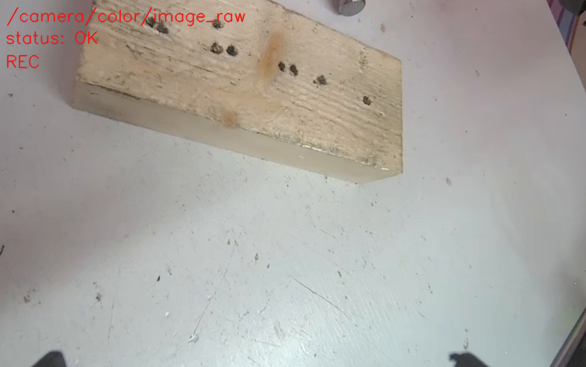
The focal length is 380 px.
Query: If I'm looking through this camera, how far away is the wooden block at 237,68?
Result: I'd say 20.3 cm.
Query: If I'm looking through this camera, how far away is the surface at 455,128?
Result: Roughly 36.7 cm from the viewpoint.
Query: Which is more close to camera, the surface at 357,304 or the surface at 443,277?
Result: Pretty sure it's the surface at 357,304.
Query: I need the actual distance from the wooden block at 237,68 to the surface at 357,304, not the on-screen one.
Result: About 16.8 cm apart.
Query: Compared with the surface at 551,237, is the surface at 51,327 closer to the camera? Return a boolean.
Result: True
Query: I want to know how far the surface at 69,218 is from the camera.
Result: Roughly 18.3 cm from the viewpoint.
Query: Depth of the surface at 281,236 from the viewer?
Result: Depth: 24.8 cm.
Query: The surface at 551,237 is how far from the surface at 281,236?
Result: About 31.8 cm apart.
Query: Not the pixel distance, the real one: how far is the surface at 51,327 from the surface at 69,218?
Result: Roughly 4.8 cm in a straight line.
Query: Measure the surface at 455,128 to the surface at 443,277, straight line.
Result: About 12.7 cm apart.
